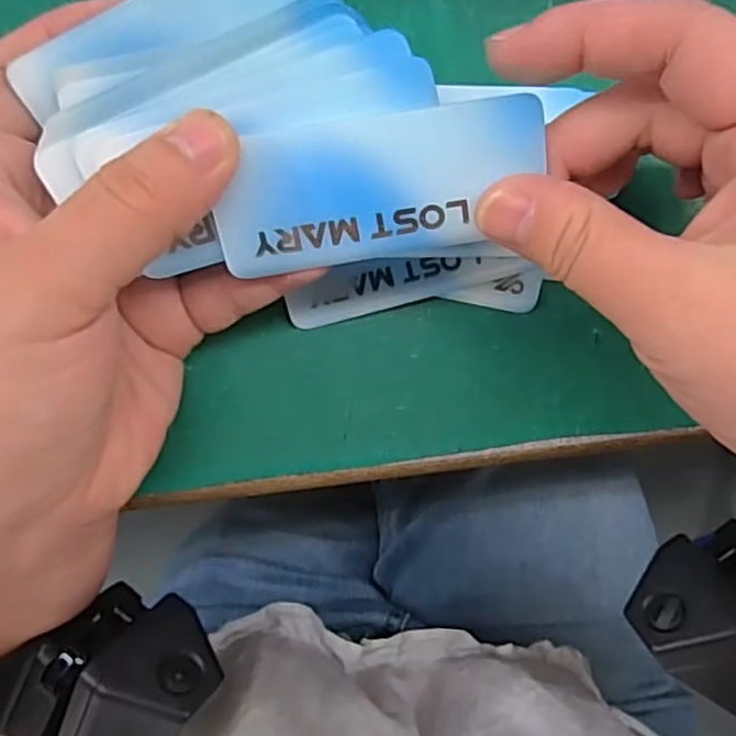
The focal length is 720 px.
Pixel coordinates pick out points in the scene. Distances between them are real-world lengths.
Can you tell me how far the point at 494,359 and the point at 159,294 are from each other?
10.2 cm

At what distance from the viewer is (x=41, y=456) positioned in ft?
0.523

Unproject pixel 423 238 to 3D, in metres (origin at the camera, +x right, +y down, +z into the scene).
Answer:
(0.014, -0.033, 0.179)

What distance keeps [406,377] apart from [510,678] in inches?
4.92

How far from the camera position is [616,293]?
153 mm

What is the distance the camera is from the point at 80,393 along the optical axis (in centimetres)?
15.9

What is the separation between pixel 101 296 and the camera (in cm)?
15.5

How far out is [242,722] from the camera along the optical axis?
0.754ft

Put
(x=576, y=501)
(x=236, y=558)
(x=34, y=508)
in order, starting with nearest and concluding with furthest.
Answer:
(x=34, y=508) < (x=576, y=501) < (x=236, y=558)

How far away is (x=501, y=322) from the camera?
0.227 m

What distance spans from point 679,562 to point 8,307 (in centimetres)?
18.4

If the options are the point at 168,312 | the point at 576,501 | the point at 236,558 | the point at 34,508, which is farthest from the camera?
the point at 236,558

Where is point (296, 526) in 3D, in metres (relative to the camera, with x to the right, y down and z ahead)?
(-0.042, 0.095, 0.453)

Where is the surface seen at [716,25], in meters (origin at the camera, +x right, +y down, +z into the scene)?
(0.070, -0.069, 0.135)

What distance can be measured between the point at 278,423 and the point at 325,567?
0.223 m

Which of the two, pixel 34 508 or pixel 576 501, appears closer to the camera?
pixel 34 508

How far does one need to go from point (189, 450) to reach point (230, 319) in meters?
0.046

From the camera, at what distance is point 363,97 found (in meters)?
0.167

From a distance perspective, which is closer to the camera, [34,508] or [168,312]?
[34,508]

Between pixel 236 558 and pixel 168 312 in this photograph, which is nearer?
pixel 168 312

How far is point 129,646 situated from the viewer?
7.82 inches

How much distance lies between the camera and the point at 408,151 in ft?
0.555

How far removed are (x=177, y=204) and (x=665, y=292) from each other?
0.347 feet
